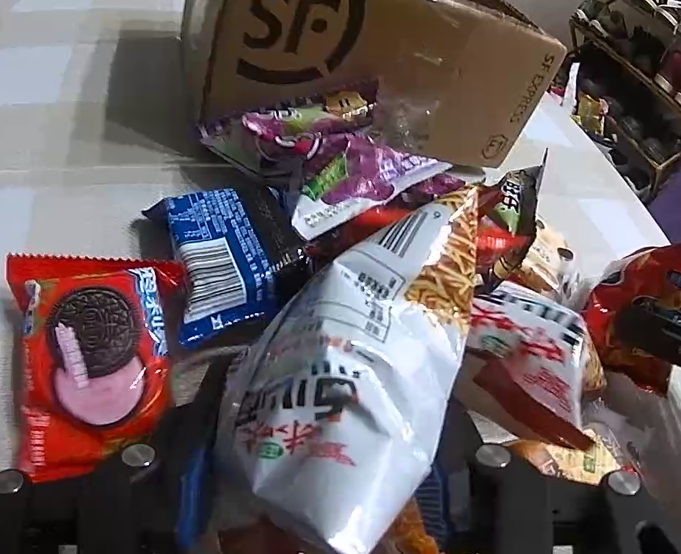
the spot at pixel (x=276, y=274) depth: 155 millimeters.
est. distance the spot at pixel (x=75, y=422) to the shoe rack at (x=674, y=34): 2080 millimeters.
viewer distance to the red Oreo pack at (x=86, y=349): 115 millimeters.
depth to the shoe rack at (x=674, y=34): 1243 millimeters.
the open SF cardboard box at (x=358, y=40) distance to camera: 183 millimeters.
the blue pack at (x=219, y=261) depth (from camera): 153 millimeters.
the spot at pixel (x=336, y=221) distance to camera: 165 millimeters.
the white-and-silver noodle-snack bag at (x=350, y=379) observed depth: 80 millimeters.
